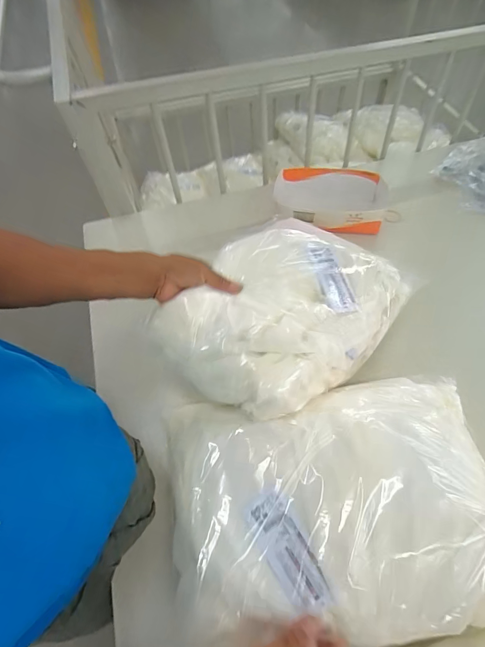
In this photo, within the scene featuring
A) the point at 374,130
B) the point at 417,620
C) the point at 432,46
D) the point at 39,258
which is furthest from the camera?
the point at 374,130

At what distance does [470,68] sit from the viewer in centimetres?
102.9

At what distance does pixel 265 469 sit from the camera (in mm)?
422

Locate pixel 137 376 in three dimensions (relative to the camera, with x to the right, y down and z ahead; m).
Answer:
(-0.173, 0.091, 0.642)

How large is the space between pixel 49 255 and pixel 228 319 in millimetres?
214

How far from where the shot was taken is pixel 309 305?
1.658 ft

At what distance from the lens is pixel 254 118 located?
1421mm

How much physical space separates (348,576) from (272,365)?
0.24m

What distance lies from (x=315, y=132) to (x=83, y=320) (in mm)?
1093

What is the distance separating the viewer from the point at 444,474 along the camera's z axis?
1.288 feet

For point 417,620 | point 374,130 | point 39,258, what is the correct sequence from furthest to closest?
point 374,130 > point 39,258 > point 417,620

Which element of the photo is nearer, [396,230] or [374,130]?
[396,230]

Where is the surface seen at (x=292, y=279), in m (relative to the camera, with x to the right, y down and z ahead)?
(0.075, -0.063, 0.525)

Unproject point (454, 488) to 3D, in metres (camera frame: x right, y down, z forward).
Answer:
(0.235, 0.183, 0.382)

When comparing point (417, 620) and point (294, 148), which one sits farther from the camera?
point (294, 148)

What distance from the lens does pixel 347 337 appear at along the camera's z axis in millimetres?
511

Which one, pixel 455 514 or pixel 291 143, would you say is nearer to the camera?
pixel 455 514

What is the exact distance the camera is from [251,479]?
421 millimetres

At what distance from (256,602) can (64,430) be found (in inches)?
9.99

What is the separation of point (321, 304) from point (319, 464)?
21.5cm

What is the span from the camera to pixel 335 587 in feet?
1.18

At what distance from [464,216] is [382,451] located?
56.0 centimetres

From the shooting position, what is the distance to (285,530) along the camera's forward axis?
392mm
